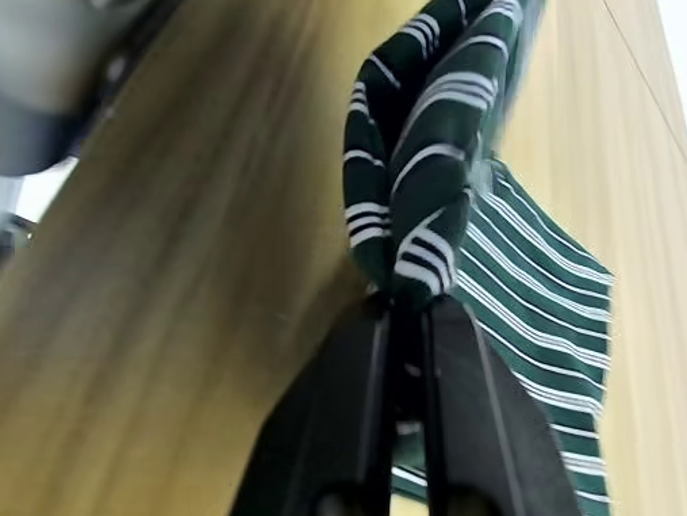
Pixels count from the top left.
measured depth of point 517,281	234 millimetres
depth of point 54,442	104 millimetres
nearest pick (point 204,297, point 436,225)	Point 436,225
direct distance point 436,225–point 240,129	106 millimetres
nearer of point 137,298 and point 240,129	Point 137,298
